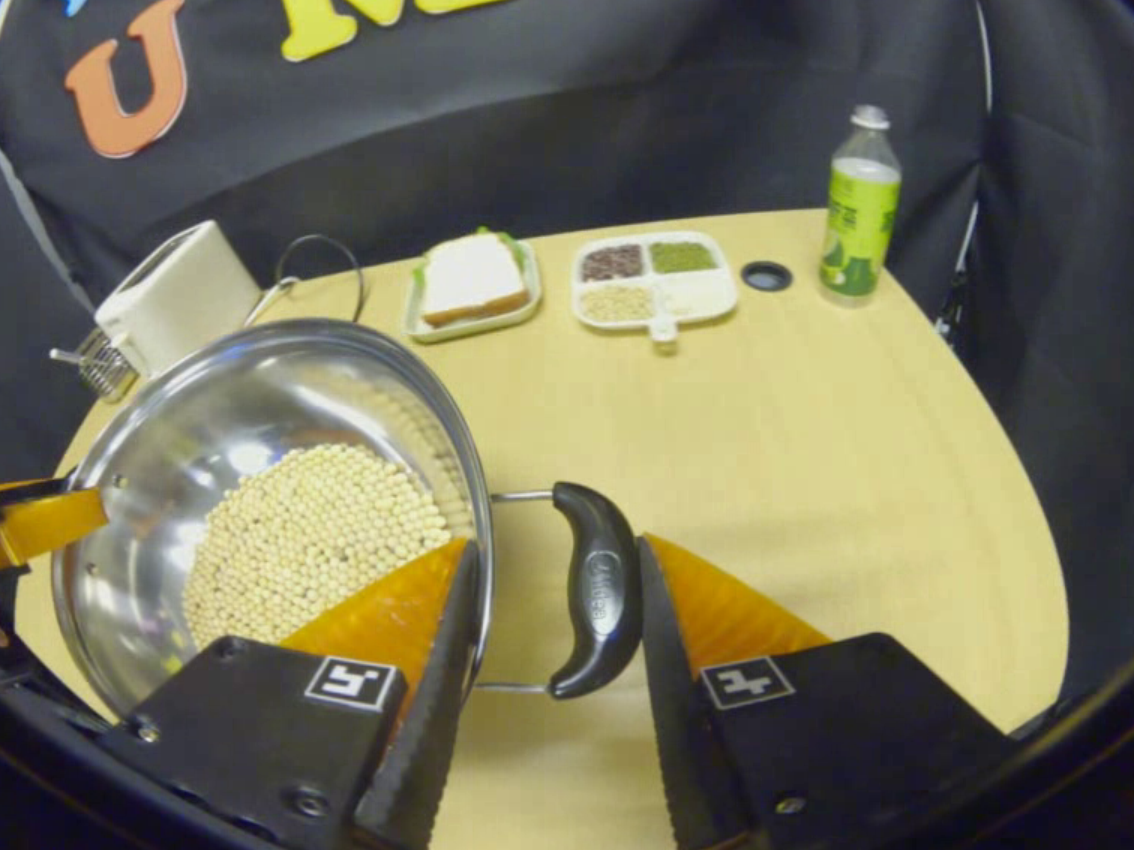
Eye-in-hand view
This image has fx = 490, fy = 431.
Which object has less sideways clearance from the picture's left border, the green bottle at pixel (867, 176) or the sandwich? Answer in JSON.
Answer: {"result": "the sandwich"}
Starting at the camera, which would the arm touch after the longer straight move, the green bottle at pixel (867, 176) or the sandwich? Answer in JSON.
Answer: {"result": "the sandwich"}
In a copy of this image mirrored left-to-right, is the green bottle at pixel (867, 176) to the right or left of the sandwich? Answer in JSON.
Answer: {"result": "left"}
Which would a lidar pulse from the camera bounce back from sooner: the green bottle at pixel (867, 176) or the sandwich? Answer in JSON.
Answer: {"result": "the green bottle"}
